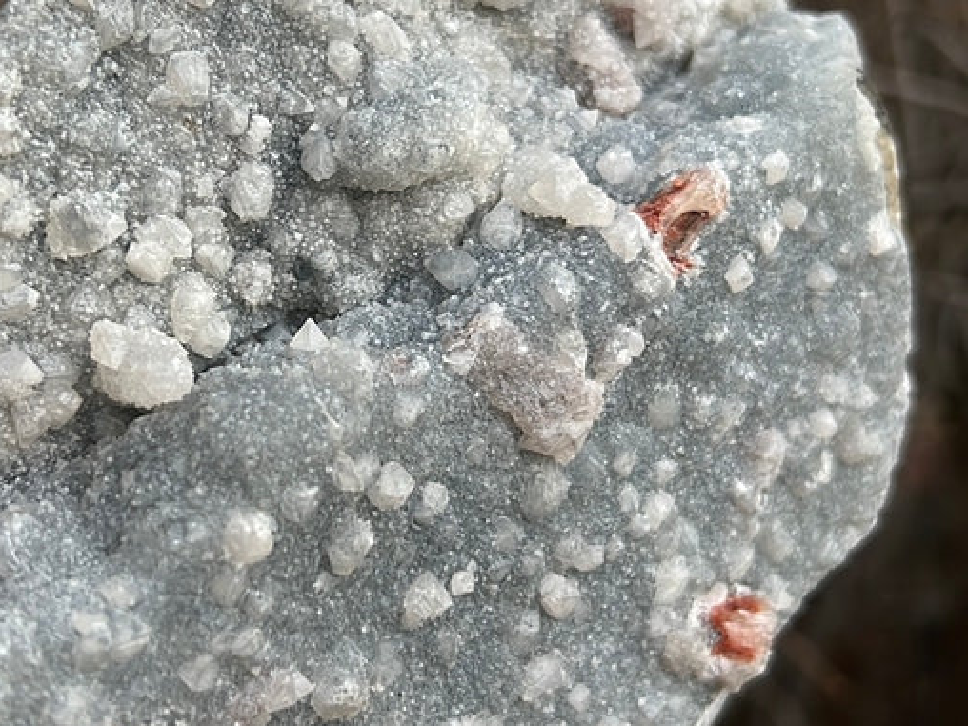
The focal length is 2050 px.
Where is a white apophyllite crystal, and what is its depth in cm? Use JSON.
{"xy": [140, 364], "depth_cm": 18.3}
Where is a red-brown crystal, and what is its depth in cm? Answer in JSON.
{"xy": [685, 212], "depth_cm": 19.6}
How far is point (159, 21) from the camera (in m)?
0.185
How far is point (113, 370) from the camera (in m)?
0.184
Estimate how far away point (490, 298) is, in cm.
19.0
